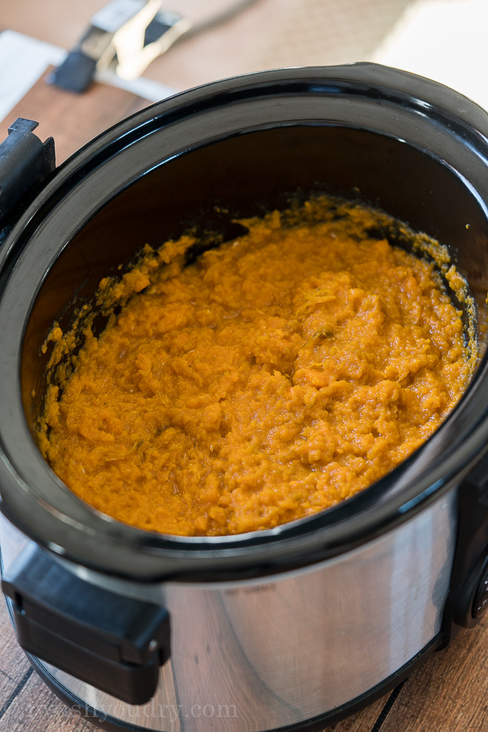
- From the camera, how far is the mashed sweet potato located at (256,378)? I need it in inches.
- 24.4 in
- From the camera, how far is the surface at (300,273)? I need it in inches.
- 26.9 in
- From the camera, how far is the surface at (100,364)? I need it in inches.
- 25.3 in
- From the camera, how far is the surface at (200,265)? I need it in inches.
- 27.3 in
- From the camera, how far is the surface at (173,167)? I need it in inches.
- 24.7 in
